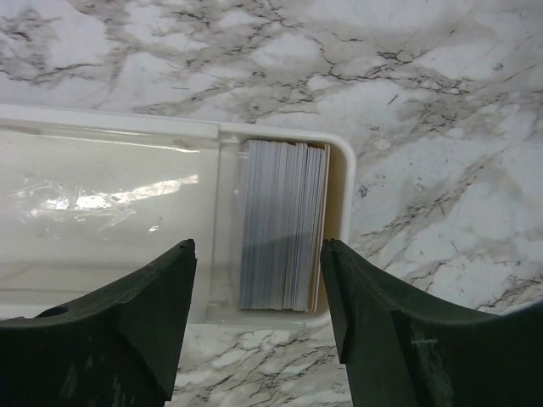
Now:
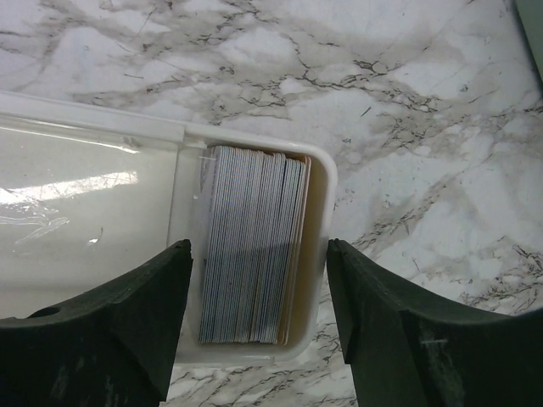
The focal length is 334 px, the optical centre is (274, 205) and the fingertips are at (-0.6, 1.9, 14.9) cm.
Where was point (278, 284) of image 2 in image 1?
[306, 264]
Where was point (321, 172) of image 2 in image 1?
[340, 158]
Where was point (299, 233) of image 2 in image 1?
[322, 218]
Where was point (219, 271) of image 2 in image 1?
[253, 253]
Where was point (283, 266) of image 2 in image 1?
[309, 248]
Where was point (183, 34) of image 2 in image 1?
[219, 47]
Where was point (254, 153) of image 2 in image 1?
[279, 145]
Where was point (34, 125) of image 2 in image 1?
[105, 134]
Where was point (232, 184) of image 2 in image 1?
[260, 174]
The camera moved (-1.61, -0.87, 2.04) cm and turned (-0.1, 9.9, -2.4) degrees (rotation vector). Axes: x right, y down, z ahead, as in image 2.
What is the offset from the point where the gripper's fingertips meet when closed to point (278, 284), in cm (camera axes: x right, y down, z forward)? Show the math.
Same point in image 1: (306, 264)
Lens distortion: small
Corrected for the turn = (306, 264) rotated by (0.1, -9.9, 2.4) degrees = (246, 263)
Shift in x = 246 - 278 = -32 px
Pixels from centre = 246 - 274 = -28 px
Depth = (focal length * move right - pixels from centre * move ahead) / shift = (334 * (-1.61) - (-28) * 2.04) / (-32) = (-537.74 - (-57.12)) / (-32) = -480.62 / (-32) = 15.0 cm
Right of the camera = (x - centre x) * depth / focal length = (278 - 274) * 15.0 / 334 = 0.2 cm
Down from the camera = (y - centre y) * depth / focal length = (284 - 205) * 15.0 / 334 = 3.5 cm
From the fingertips = (right, down, depth) - fingertips = (0.2, 3.5, 15.0) - (-0.6, 1.9, 14.9) = (0.8, 1.6, 0.1) cm
Between the fingers? maybe
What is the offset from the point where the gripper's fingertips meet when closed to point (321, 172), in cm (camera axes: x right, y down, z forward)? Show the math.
Same point in image 1: (340, 158)
Lens distortion: small
Corrected for the turn = (340, 158) rotated by (0.1, -9.9, 2.4) degrees = (283, 160)
Shift in x = 283 - 321 = -38 px
Pixels from centre = 283 - 274 = 9 px
Depth = (focal length * move right - pixels from centre * move ahead) / shift = (334 * (-1.61) - 9 * 2.04) / (-38) = (-537.74 - 18.36) / (-38) = -556.1 / (-38) = 14.6 cm
Right of the camera = (x - centre x) * depth / focal length = (321 - 274) * 14.6 / 334 = 2.1 cm
Down from the camera = (y - centre y) * depth / focal length = (172 - 205) * 14.6 / 334 = -1.4 cm
From the fingertips = (right, down, depth) - fingertips = (2.1, -1.4, 14.6) - (-0.6, 1.9, 14.9) = (2.7, -3.3, -0.3) cm
Between the fingers? no
